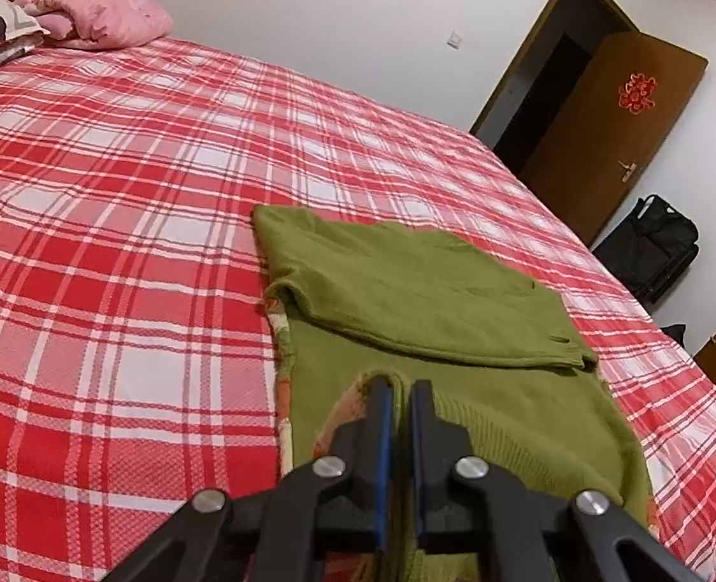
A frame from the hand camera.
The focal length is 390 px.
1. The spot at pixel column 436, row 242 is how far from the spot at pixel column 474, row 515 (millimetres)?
approximately 480 millimetres
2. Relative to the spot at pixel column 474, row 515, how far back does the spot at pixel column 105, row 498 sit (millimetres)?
approximately 80 millimetres
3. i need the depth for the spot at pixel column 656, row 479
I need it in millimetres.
approximately 305 millimetres
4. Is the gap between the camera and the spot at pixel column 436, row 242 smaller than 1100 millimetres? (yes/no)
yes
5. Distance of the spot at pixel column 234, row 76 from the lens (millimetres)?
approximately 845 millimetres
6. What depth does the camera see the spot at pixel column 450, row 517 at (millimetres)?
approximately 67 millimetres
